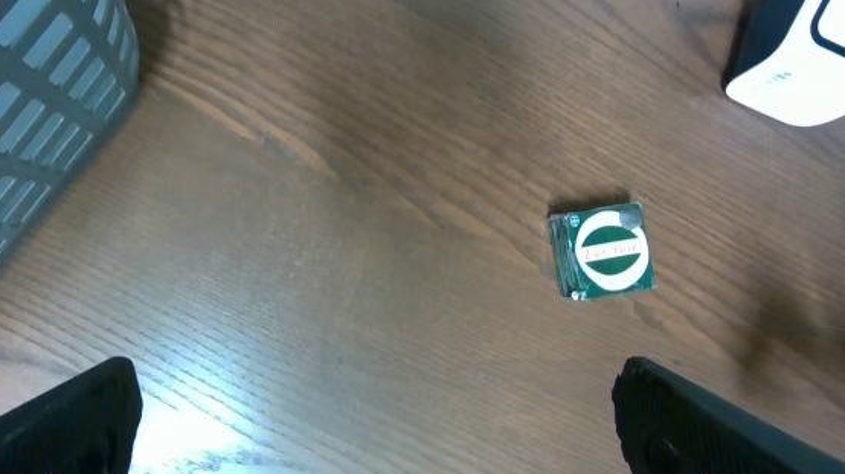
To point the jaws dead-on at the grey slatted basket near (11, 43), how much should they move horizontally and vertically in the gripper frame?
left by 12.8 cm / up by 4.9 cm
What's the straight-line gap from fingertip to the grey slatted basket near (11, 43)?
17.7 cm
